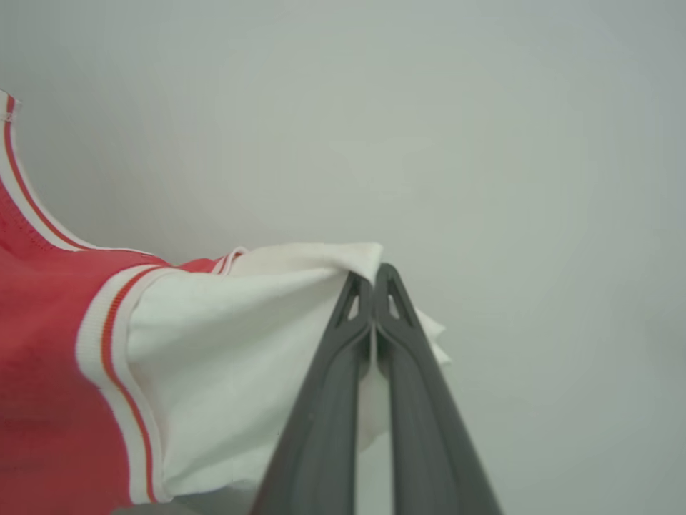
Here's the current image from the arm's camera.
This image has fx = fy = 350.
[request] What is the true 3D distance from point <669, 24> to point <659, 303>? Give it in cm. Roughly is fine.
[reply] 26
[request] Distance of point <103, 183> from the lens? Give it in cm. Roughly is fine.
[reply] 42
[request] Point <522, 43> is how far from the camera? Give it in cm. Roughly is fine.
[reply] 29
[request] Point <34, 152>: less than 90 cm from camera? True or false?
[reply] true
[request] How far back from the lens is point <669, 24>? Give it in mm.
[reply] 253
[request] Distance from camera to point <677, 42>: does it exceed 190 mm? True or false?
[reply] true
